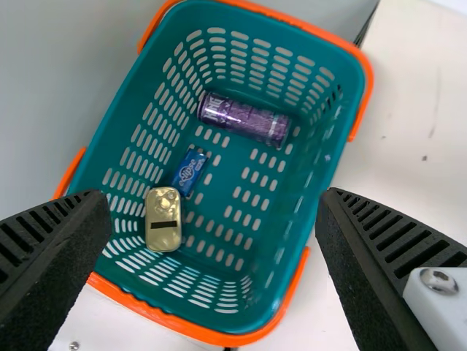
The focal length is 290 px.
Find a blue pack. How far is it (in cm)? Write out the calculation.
Location: (188, 171)
Edges: (178, 166), (197, 177)
Size in the image = √((197 - 178)² + (177 - 166)²) = 22 px
Real size ≈ 3.8 cm
Distance = focal length · real size / size in the image = 290 · 3.8 / 22 = 50.1 cm
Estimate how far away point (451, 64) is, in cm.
39.0
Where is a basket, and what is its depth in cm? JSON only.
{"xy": [221, 290], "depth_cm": 39.7}
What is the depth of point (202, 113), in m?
0.477
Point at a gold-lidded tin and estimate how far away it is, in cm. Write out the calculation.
Location: (163, 200)
Edges: (163, 187), (163, 251)
Size in the image = 251 - 187 = 64 px
Real size ≈ 9.8 cm
Distance = focal length · real size / size in the image = 290 · 9.8 / 64 = 44.4 cm
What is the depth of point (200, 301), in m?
0.342
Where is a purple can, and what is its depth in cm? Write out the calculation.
Location: (265, 126)
Edges: (199, 106), (288, 133)
Size in the image = √((288 - 199)² + (133 - 106)²) = 93 px
Real size ≈ 15.2 cm
Distance = focal length · real size / size in the image = 290 · 15.2 / 93 = 47.4 cm
